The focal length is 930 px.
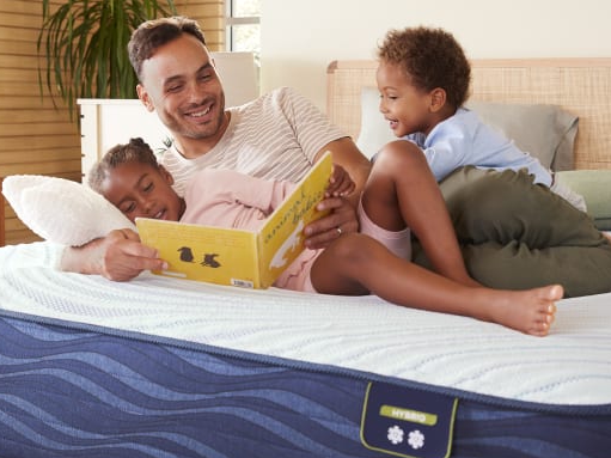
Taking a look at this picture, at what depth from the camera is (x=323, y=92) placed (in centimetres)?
379

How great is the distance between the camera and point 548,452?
1.10 meters

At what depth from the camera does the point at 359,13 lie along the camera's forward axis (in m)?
3.69

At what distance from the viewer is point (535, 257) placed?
1703 mm

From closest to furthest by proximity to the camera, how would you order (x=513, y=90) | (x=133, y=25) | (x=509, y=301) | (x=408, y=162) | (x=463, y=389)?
(x=463, y=389)
(x=509, y=301)
(x=408, y=162)
(x=513, y=90)
(x=133, y=25)

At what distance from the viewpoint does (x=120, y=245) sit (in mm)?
1651

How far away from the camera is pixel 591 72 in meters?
3.20

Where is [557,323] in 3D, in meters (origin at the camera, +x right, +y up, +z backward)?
(0.37, -0.14, -1.39)

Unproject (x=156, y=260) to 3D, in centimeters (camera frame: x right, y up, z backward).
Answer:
(-26, -5, -164)

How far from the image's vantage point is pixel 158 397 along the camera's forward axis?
138 cm

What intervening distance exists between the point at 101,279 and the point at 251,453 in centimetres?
53

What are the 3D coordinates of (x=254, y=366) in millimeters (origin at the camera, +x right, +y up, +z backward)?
(-73, -194, -1312)

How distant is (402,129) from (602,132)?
1391mm

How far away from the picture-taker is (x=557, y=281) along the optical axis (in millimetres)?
1679

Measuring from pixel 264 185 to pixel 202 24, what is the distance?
3.92 metres

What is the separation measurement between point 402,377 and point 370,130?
2.13 metres

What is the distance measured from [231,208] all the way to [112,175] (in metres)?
0.25

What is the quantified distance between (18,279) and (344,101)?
2.20 meters

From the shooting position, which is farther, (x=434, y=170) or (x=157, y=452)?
(x=434, y=170)

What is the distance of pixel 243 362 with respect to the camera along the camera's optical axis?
1322 mm

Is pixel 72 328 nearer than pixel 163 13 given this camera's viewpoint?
Yes

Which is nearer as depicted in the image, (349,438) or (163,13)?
(349,438)

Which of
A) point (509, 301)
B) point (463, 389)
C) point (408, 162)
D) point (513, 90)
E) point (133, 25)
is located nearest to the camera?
point (463, 389)
